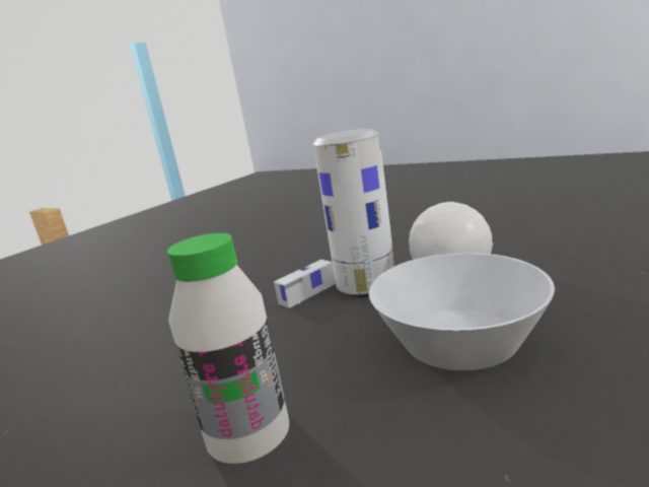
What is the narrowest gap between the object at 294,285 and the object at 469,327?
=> Approximately 8.7 centimetres.
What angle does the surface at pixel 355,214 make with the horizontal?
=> Approximately 90°.
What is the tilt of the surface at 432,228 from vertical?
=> Approximately 39°.
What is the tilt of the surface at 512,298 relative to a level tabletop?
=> Approximately 62°.
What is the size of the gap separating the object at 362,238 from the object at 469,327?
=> Approximately 3.4 centimetres.
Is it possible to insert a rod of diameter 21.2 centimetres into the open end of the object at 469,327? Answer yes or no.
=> No.
